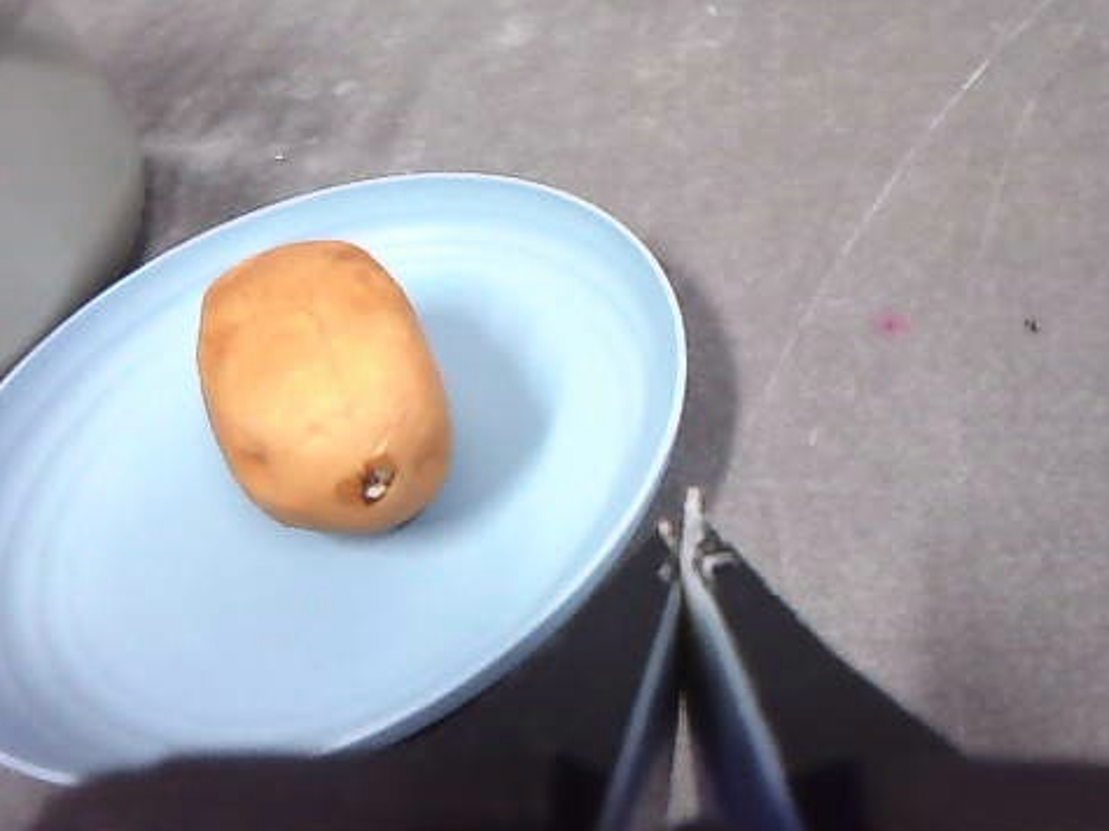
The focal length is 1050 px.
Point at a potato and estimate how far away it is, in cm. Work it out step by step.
Position in the image: (323, 388)
Edge pixels: (212, 428), (429, 356)
Apparent span = sqrt((429 - 212)**2 + (428 - 356)**2) = 229 px
Physical span ~ 5.1 cm
Depth = focal length * physical span / apparent span = 1050 * 5.1 / 229 = 23.4 cm
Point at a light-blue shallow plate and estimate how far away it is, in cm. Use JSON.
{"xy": [120, 615], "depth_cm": 26.3}
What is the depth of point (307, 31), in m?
0.496
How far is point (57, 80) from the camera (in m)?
0.314
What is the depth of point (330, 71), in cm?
46.3
